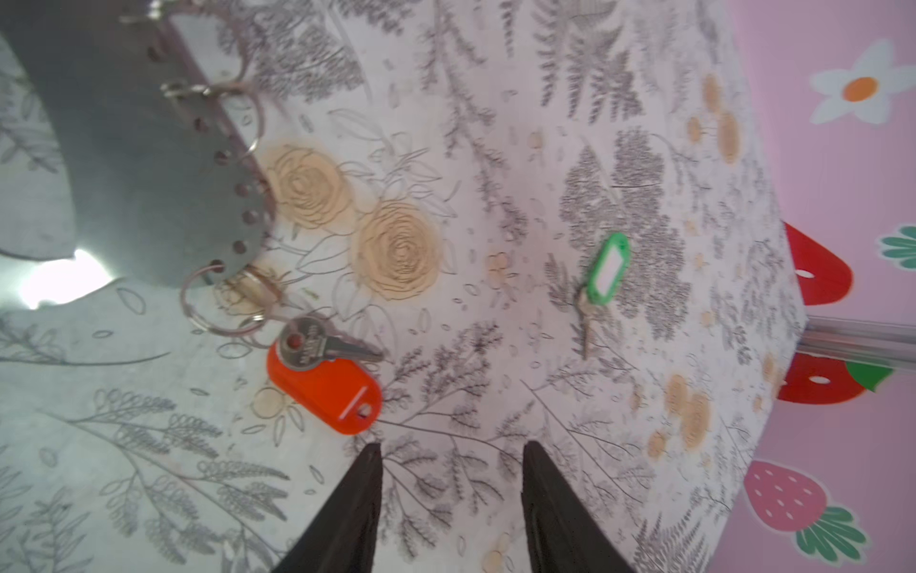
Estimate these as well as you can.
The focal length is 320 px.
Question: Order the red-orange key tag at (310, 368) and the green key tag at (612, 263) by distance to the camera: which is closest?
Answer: The red-orange key tag

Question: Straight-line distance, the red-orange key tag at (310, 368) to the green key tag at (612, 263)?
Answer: 6.9 in

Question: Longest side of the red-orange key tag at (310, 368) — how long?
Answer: 1.9 in

